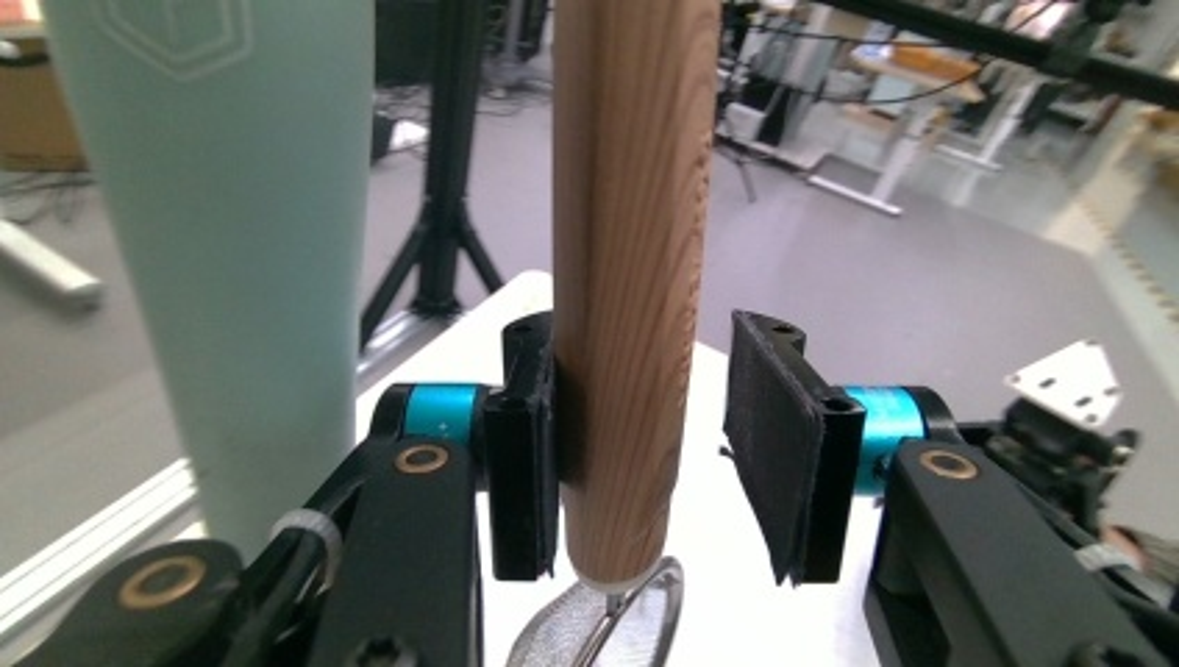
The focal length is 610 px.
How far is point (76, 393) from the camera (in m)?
1.188
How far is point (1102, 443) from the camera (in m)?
0.376
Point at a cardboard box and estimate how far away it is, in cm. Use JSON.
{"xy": [37, 137], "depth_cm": 172.6}
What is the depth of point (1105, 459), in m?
0.379
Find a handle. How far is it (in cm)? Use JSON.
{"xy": [635, 48], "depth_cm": 6.9}
